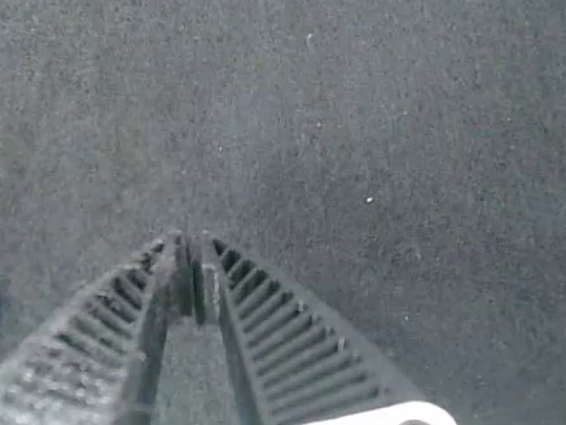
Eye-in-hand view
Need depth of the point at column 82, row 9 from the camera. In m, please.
Around 0.155 meters.
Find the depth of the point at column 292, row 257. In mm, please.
Somewhere near 156 millimeters.
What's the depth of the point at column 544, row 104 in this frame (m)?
It's roughly 0.159 meters from the lens.
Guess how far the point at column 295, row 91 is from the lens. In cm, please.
15.7 centimeters.
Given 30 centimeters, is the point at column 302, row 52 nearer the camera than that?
Yes
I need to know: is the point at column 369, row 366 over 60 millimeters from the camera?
Yes
